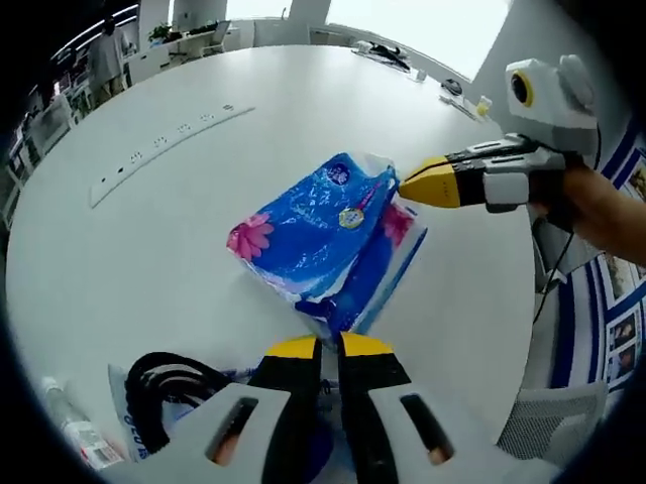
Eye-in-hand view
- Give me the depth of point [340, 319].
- It's roughly 0.13 m from the lens.
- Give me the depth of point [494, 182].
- It's roughly 0.10 m from the lens.
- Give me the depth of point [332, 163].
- It's roughly 0.17 m from the lens.
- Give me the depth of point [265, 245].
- It's roughly 0.13 m from the lens.
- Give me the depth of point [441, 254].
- It's roughly 0.21 m from the lens.
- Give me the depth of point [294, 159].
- It's roughly 0.23 m from the lens.
